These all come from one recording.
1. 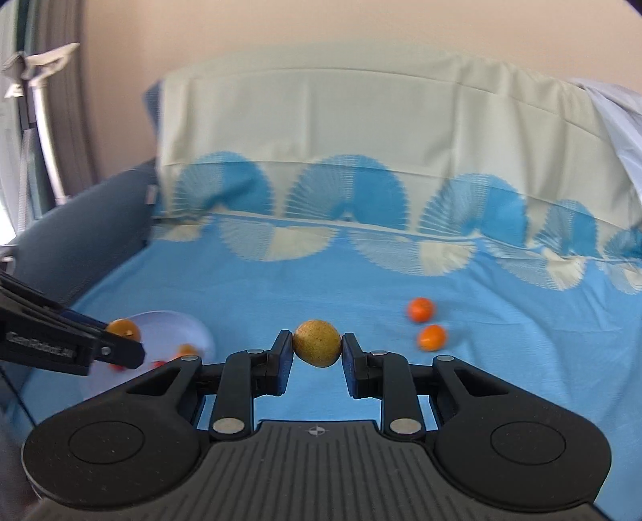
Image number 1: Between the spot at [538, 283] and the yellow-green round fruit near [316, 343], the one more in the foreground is the yellow-green round fruit near [316, 343].
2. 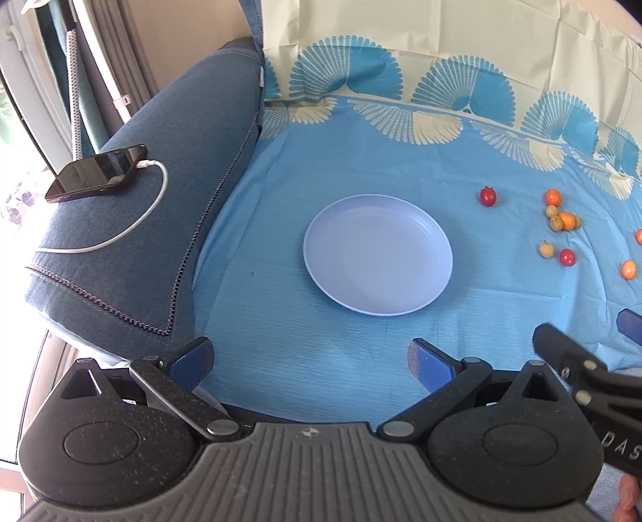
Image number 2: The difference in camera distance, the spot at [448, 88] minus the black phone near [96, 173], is 25.7 centimeters.
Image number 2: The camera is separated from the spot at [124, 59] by 59.7 centimeters.
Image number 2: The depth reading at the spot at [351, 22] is 45.9 centimeters.
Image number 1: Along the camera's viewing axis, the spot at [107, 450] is 4.0 centimeters out.
